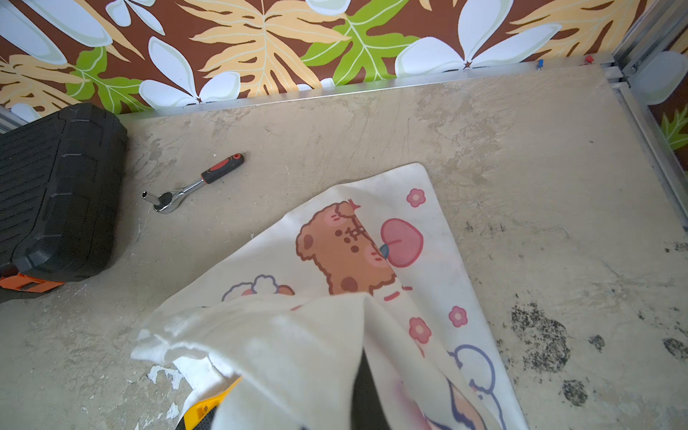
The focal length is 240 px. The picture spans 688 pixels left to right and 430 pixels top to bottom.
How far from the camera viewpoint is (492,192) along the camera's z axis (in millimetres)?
295

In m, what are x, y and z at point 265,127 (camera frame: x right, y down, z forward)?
(-0.130, -0.136, 0.405)

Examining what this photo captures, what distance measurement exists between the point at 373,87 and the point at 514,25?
0.21 meters

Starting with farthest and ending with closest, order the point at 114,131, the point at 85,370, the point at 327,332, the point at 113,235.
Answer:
1. the point at 114,131
2. the point at 113,235
3. the point at 85,370
4. the point at 327,332

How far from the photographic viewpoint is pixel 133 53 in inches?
16.09

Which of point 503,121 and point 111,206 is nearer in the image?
point 503,121

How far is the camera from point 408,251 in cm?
28.6

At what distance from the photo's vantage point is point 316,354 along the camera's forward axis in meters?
0.09

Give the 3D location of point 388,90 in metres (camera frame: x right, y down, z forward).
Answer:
(0.074, -0.186, 0.388)

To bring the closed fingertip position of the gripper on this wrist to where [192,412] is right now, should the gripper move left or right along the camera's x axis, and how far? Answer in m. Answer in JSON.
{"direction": "left", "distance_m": 0.143}

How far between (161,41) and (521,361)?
62.7 centimetres

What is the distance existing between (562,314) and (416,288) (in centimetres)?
13.9

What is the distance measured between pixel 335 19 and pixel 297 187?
9.19 inches

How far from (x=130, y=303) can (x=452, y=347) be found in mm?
406

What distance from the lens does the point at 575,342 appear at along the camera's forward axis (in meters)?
0.23

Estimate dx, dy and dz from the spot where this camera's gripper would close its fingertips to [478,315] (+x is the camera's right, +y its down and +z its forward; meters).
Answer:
(0.140, 0.047, 0.154)

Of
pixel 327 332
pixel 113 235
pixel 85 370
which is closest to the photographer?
pixel 327 332

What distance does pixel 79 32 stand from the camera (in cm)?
38.1

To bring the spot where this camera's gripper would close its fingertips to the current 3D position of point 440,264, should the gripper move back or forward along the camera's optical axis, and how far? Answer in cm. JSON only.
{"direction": "forward", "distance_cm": 17.9}

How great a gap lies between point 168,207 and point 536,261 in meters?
0.49

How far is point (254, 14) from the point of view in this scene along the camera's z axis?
0.35 meters

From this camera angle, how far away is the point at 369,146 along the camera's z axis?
0.35 m

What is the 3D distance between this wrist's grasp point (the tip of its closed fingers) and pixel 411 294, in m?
0.19

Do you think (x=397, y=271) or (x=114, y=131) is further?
(x=114, y=131)

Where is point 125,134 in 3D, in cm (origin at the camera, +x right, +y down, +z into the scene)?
(-40.0, -13.7, 44.3)

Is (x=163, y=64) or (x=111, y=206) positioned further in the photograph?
(x=163, y=64)

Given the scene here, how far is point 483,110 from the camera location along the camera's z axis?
34.2 cm
